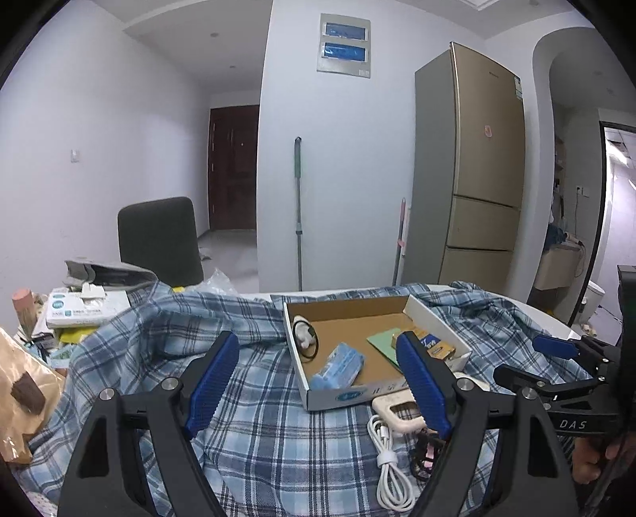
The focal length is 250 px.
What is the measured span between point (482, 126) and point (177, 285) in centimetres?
161.6

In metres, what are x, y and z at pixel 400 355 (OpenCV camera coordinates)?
(0.041, 0.043, 0.112)

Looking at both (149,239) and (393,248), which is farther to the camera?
(393,248)

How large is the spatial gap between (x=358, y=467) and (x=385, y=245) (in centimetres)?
144.6

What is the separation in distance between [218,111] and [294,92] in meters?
3.033

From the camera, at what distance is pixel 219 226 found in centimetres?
393.9

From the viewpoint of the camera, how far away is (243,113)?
328.9cm

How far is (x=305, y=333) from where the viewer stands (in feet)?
1.103

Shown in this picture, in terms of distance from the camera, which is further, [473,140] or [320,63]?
[320,63]

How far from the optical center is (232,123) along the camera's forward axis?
10.915 feet

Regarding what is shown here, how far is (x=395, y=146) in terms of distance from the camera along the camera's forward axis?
4.272ft

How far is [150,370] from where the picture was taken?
23.9 centimetres

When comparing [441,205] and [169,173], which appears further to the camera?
[169,173]

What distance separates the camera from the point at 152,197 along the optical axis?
2.029 meters

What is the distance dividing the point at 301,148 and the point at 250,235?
2739 mm

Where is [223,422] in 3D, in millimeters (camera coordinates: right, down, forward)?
(-102, 167, 214)

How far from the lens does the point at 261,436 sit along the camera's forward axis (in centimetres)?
20.6
